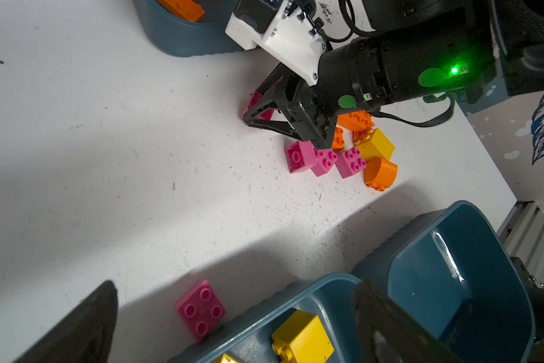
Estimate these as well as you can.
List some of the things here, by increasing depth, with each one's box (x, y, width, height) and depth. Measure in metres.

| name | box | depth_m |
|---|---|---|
| orange toy block | [364, 158, 34, 34] | 0.348 |
| yellow toy block | [354, 129, 41, 33] | 0.356 |

